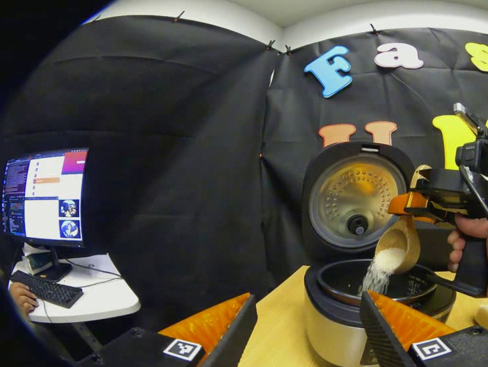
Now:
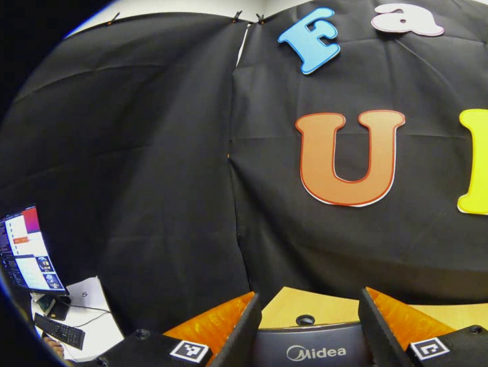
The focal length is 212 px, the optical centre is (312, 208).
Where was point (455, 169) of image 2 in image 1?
[433, 157]
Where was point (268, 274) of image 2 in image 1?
[284, 258]
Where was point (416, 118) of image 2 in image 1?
[404, 126]
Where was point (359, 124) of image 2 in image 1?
[365, 131]
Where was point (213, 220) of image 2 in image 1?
[242, 205]
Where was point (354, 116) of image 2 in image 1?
[362, 125]
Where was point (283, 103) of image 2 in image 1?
[308, 116]
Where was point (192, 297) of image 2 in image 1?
[208, 279]
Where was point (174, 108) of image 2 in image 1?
[221, 110]
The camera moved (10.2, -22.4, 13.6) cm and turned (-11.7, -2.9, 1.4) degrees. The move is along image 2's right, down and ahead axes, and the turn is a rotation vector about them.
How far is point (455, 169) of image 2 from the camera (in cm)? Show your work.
In image 1: (433, 157)
Lens distortion: too large to triangulate
Depth ≈ 40.6 cm
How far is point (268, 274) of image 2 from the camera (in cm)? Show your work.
In image 1: (284, 258)
Lens distortion: too large to triangulate
Depth ≈ 78.2 cm
